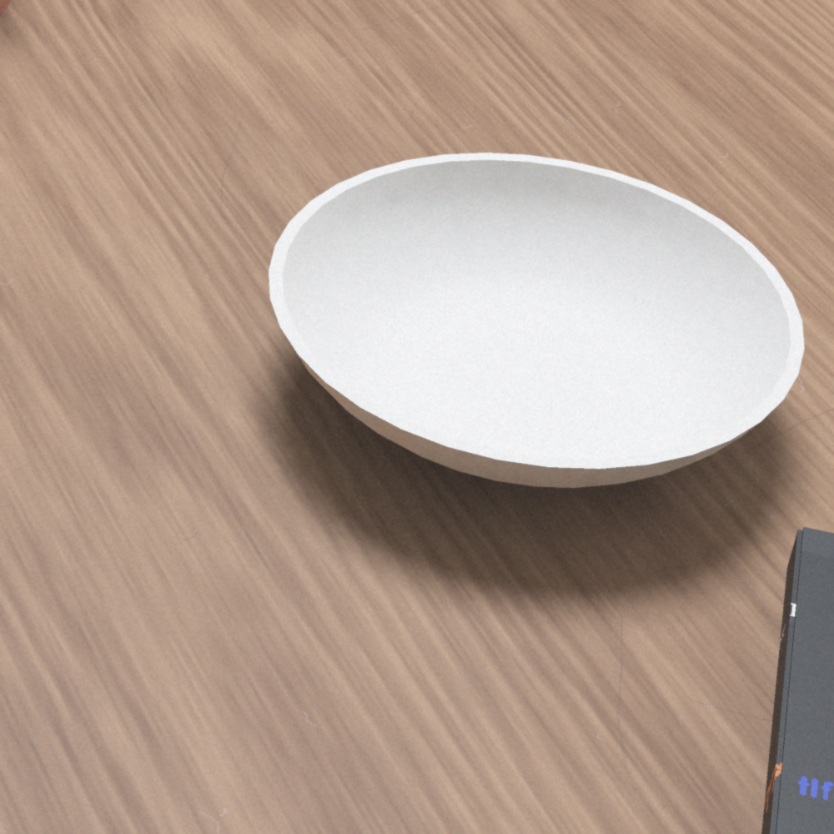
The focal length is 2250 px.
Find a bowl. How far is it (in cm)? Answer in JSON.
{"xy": [535, 318], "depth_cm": 53.5}
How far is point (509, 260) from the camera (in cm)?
54.6
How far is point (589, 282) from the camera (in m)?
0.54
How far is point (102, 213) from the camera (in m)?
0.56
